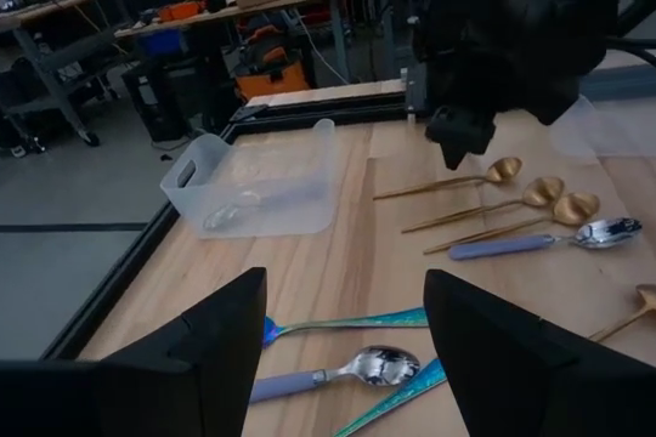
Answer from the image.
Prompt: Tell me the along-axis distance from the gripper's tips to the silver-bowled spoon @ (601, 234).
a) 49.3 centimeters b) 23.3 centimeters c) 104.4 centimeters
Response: b)

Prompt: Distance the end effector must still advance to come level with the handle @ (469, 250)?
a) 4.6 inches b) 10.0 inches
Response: b)

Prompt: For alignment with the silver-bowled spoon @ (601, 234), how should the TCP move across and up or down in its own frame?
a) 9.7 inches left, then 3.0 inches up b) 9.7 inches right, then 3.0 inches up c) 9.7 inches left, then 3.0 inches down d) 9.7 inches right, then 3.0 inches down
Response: d)

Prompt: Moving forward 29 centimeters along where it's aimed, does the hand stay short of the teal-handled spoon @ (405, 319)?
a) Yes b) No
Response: b)

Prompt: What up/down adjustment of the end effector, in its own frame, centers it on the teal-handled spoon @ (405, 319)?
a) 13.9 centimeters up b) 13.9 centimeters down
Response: b)

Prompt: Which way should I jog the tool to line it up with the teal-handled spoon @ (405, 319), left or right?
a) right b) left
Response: a)

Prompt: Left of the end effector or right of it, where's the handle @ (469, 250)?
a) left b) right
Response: b)

